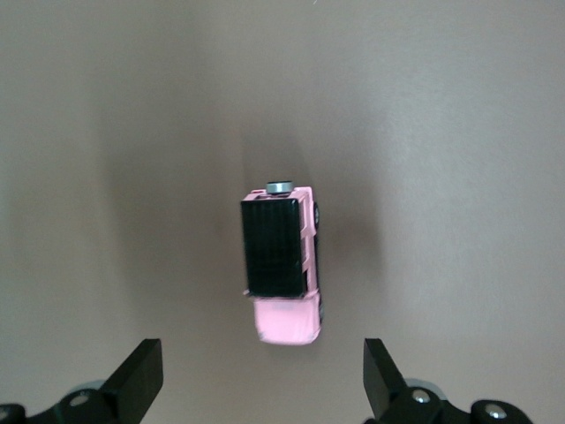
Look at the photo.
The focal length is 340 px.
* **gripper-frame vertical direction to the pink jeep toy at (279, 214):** up
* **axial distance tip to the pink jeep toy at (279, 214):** 5.3 centimetres
